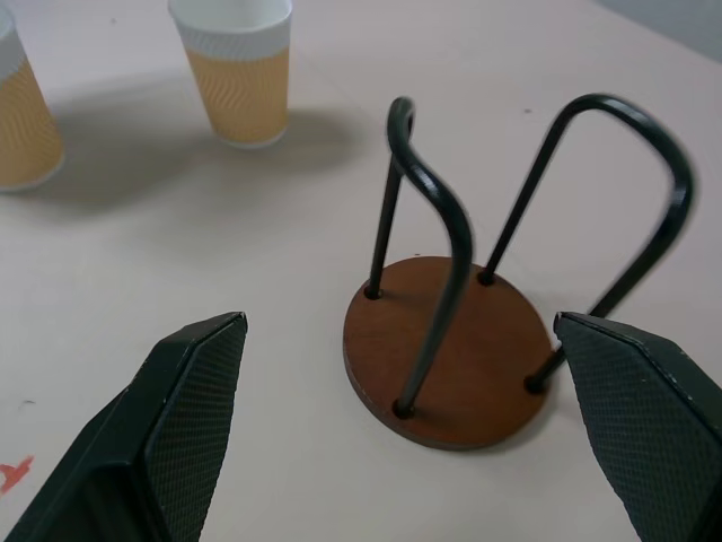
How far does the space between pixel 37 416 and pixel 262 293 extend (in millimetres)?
113

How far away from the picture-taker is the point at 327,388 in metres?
0.212

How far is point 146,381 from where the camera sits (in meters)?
0.068

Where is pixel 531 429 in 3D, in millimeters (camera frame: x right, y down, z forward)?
(83, 74, 206)

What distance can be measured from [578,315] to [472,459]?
0.124 m

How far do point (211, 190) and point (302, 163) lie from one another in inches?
2.60

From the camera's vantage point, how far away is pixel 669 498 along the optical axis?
6.7 centimetres

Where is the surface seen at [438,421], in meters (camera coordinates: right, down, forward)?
(0.037, 0.067, 0.198)

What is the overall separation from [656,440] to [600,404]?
0.61 inches

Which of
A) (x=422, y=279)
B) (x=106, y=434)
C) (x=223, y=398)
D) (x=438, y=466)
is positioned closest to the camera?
(x=106, y=434)

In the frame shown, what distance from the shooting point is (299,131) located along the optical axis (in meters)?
0.335

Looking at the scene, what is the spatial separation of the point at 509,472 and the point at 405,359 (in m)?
0.066

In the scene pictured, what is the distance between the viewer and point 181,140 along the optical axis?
31.6 cm

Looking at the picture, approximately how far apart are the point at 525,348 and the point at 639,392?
15.7 centimetres

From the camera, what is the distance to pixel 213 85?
0.916ft

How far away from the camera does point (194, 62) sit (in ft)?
0.897

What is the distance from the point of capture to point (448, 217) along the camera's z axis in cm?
11.4

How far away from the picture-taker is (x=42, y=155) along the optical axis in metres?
0.264

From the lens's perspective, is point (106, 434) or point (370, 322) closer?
point (106, 434)

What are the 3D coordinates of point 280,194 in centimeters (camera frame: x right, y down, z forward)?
(-4.9, -5.0, 29.3)

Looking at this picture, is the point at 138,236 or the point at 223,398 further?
the point at 138,236

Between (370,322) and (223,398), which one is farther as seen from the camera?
(370,322)

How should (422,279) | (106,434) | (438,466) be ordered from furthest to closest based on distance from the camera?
(422,279) → (438,466) → (106,434)
